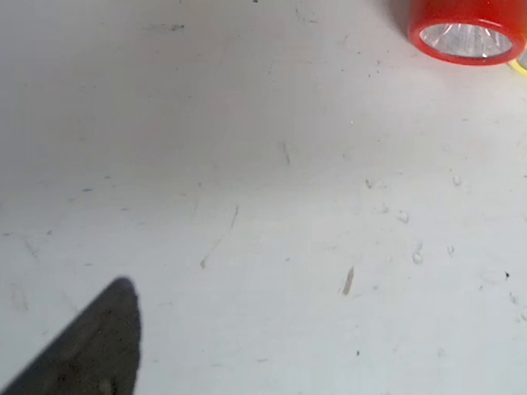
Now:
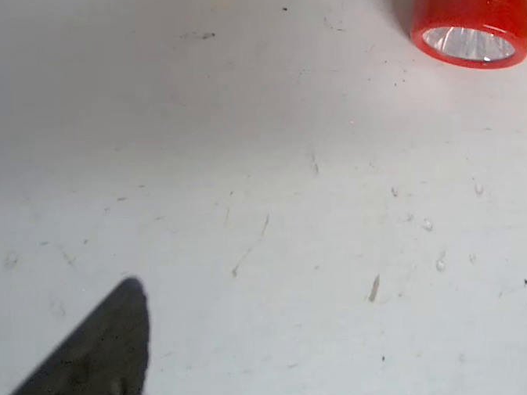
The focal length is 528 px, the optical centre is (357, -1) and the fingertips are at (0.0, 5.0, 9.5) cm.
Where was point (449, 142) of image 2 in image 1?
[426, 133]
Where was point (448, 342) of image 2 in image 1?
[426, 337]
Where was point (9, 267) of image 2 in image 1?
out of view
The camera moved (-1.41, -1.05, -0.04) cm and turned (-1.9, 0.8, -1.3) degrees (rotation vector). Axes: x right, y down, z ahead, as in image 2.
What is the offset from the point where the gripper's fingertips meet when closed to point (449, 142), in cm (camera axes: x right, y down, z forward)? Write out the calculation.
Same point in image 1: (426, 133)
Lens distortion: small
Without the rotation = (426, 133) rotated by (1.9, -0.8, 1.3) degrees = (415, 116)
Shift in x = 415 - 449 = -34 px
Pixels from centre = 415 - 357 = 58 px
Depth = (focal length · move right - pixels from centre · move ahead) / shift = (528 · (-1.41) - 58 · (-0.04)) / (-34) = (-744.48 - (-2.32)) / (-34) = -742.16 / (-34) = 21.8 cm
Right of the camera ≈ 3.8 cm
Down from the camera ≈ 5.6 cm
Offset = (right, down, depth) - fingertips = (3.8, 5.6, 21.8) - (0.0, 5.0, 9.5) = (3.8, 0.6, 12.3) cm
Between the fingers? no
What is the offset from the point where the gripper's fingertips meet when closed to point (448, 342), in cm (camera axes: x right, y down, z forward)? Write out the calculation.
Same point in image 1: (426, 337)
Lens distortion: small
Without the rotation = (426, 337) rotated by (1.9, -0.8, 1.3) degrees = (410, 314)
Shift in x = 410 - 448 = -38 px
Pixels from centre = 410 - 357 = 53 px
Depth = (focal length · move right - pixels from centre · move ahead) / shift = (528 · (-1.41) - 53 · (-0.04)) / (-38) = (-744.48 - (-2.12)) / (-38) = -742.36 / (-38) = 19.5 cm
Right of the camera ≈ 3.4 cm
Down from the camera ≈ 11.9 cm
Offset = (right, down, depth) - fingertips = (3.4, 11.9, 19.5) - (0.0, 5.0, 9.5) = (3.4, 6.9, 10.0) cm
Between the fingers? no
